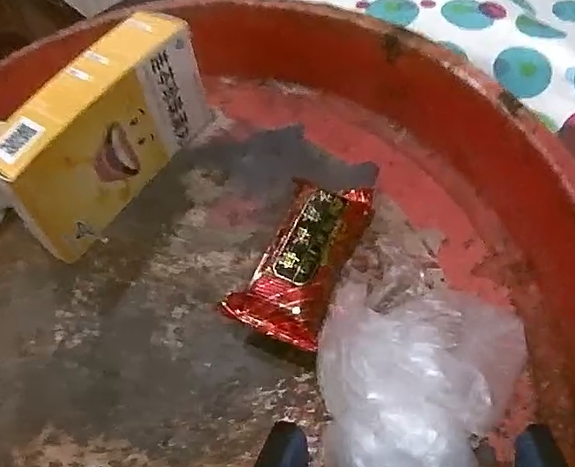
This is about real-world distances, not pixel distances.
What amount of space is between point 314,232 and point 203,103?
87 millimetres

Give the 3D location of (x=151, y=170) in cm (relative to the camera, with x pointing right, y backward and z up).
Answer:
(-5.5, -21.3, 2.6)

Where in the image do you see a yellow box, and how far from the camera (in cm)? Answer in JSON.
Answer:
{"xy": [93, 140], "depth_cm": 18.0}

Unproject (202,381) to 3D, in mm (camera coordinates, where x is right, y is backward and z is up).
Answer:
(-28, -162, -44)

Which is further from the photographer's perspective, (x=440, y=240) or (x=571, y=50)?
(x=571, y=50)

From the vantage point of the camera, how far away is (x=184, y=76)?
0.201m

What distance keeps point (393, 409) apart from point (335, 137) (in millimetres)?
129

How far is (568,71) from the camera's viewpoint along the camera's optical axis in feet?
0.654

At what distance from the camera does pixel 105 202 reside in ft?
0.649

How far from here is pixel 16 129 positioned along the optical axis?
16.9 centimetres

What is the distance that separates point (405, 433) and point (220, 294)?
0.292ft

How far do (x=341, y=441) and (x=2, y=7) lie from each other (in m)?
2.110

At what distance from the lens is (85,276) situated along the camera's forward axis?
7.58 inches

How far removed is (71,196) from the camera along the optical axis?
18.0cm

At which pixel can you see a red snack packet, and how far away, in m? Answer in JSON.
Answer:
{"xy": [301, 260], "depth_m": 0.161}

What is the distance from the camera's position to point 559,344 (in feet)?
0.471

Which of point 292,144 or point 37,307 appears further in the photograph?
point 292,144

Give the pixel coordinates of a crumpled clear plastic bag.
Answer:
(401, 422)

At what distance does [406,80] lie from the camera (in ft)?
0.638

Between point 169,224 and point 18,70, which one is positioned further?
point 18,70
